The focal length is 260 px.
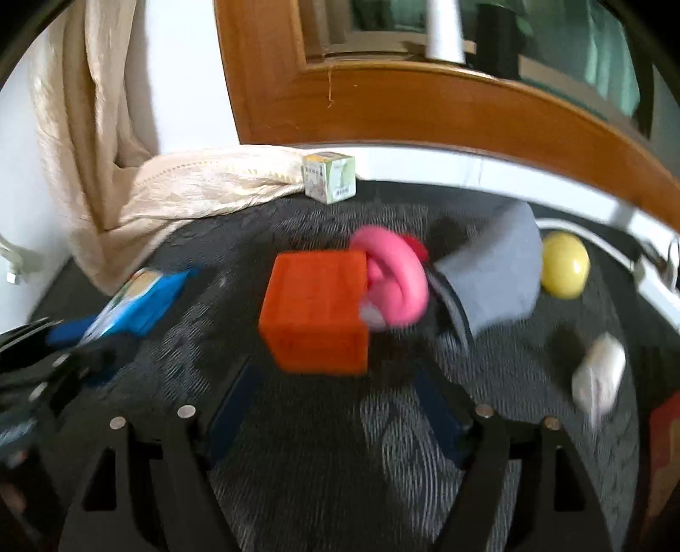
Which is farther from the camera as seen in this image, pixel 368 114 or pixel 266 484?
pixel 368 114

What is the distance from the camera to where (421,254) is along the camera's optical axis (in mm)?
167

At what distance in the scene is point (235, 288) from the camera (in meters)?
0.209

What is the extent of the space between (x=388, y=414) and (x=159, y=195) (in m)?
0.338

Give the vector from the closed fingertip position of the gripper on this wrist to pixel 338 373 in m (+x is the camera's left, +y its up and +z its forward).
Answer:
(-0.002, -0.014, 0.023)

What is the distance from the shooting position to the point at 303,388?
5.81 inches

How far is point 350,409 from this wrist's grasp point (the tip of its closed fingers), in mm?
33

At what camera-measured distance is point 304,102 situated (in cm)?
26.1

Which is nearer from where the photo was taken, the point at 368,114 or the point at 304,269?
the point at 304,269

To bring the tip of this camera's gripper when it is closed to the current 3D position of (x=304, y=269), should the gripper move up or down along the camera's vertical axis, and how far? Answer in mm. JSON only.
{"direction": "up", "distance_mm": 47}

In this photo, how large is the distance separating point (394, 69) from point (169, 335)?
35.4 centimetres

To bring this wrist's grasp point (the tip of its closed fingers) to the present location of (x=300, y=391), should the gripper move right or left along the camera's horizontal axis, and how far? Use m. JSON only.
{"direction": "left", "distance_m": 0.021}

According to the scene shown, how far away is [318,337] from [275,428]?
64 mm

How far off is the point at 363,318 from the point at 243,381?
5.7 centimetres

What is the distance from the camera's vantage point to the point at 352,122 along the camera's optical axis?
10.81 inches

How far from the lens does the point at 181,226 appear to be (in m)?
0.286

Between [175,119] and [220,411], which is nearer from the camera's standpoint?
[220,411]

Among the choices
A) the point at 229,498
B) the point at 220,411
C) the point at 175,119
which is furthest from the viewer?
the point at 175,119

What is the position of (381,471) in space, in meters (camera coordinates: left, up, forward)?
(-0.024, -0.094, 0.111)

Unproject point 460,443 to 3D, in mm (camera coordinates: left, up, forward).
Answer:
(-38, -46, 61)

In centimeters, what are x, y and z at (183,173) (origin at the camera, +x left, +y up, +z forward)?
(19.0, 14.8, 26.6)

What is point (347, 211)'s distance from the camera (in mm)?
270

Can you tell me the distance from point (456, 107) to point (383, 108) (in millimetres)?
90

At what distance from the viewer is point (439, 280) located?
125 millimetres

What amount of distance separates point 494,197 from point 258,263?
1.002ft

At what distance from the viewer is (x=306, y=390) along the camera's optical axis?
14.7cm

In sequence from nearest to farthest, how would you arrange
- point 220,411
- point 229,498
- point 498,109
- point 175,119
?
point 220,411 < point 229,498 < point 498,109 < point 175,119
